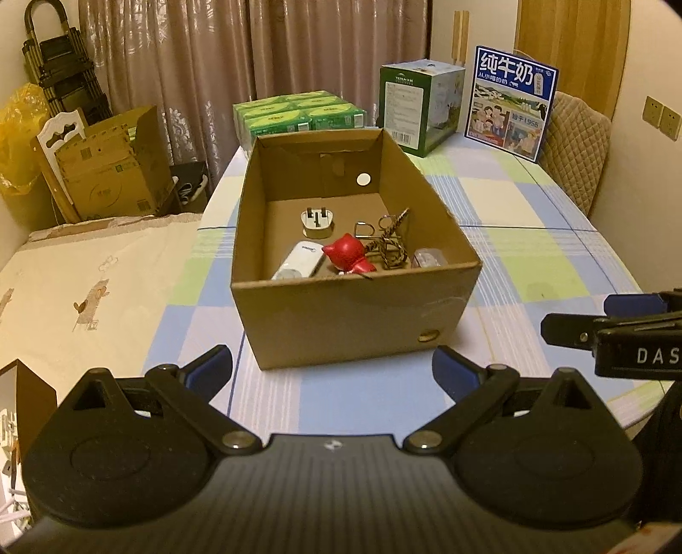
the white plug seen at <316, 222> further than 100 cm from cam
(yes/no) No.
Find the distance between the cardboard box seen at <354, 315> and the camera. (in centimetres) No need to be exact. 27 cm.
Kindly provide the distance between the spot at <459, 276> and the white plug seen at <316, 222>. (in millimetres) 259 mm.
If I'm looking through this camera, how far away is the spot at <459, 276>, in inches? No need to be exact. 10 in.
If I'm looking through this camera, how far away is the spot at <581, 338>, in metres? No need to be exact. 0.14 m.
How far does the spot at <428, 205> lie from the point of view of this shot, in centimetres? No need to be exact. 35 cm.
